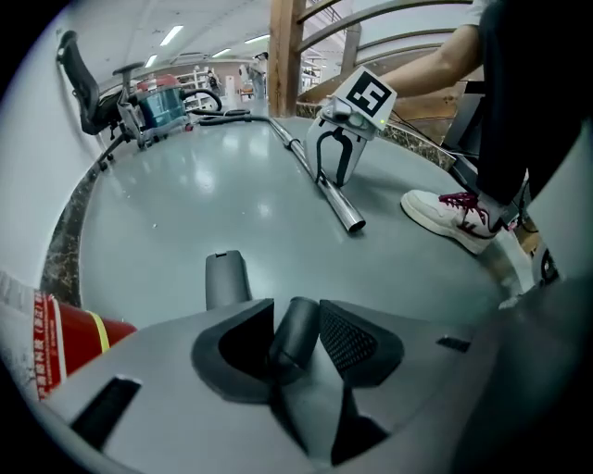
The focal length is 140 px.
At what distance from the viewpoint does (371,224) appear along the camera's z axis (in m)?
0.25

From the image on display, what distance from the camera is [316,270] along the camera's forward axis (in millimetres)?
185

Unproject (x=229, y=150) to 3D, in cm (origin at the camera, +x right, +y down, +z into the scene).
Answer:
(-23.4, -29.5, 41.7)

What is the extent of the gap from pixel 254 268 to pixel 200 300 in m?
0.08

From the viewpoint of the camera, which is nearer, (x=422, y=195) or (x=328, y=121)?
(x=328, y=121)

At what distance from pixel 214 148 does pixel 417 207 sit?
661 millimetres

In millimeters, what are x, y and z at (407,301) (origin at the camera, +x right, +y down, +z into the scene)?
(162, 98, 161)

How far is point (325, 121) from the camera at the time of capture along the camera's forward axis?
198mm

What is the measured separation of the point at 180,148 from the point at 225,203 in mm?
550

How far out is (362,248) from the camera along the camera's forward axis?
212 millimetres

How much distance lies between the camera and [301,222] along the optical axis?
0.769ft

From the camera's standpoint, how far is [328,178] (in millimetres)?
270

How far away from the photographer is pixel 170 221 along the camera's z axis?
21.2 centimetres

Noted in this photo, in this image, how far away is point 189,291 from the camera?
14.9 centimetres

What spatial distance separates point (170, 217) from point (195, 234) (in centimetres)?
8.9

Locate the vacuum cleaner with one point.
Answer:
(161, 92)

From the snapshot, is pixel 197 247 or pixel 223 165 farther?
pixel 223 165

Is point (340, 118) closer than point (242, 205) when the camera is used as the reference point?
Yes
